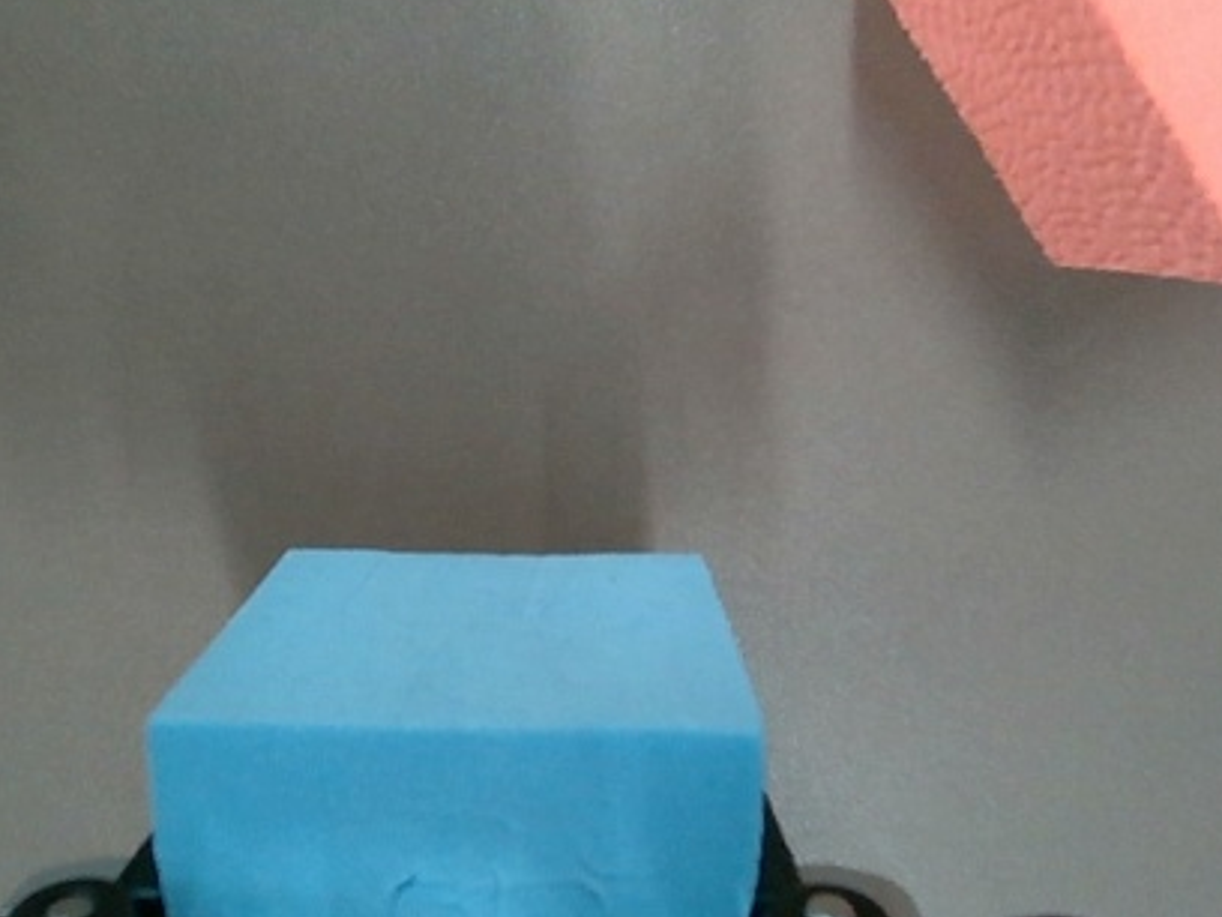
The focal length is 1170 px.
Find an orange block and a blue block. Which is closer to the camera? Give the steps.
Orange block: at (1208, 7), depth ≈ 13.0 cm
Blue block: at (462, 780), depth ≈ 10.5 cm
Depths: 10.5 < 13.0
Closer to the camera: blue block
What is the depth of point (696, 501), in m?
0.199
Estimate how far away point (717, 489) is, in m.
0.199
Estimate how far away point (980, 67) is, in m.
0.171
